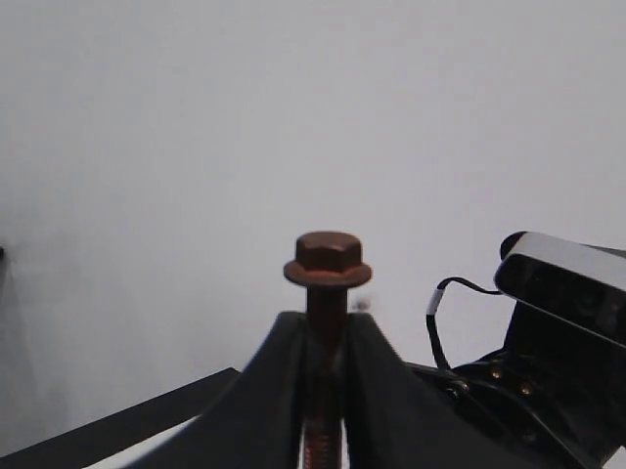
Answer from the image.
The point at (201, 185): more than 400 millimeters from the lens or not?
yes
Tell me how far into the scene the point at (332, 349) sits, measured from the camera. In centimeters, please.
11.2 centimeters or so.
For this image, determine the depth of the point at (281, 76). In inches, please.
Around 29.4 inches.
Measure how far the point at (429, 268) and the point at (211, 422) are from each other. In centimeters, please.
roughly 60.9 centimeters
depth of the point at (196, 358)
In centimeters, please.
I'd estimate 89.9 centimeters.
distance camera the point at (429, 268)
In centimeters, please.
It's roughly 65.3 centimeters from the lens.
